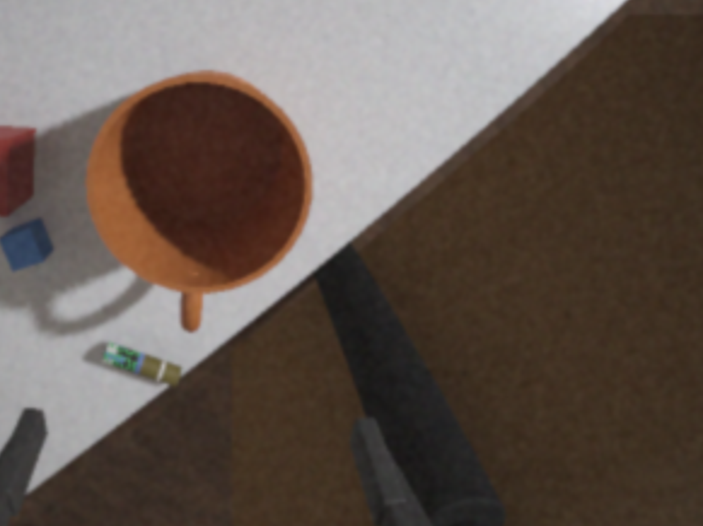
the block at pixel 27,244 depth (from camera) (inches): 10.1
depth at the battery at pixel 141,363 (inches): 12.1
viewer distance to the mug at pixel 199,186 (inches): 11.3
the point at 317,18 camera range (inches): 10.7
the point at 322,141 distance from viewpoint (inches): 11.7
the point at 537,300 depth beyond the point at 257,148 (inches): 15.3
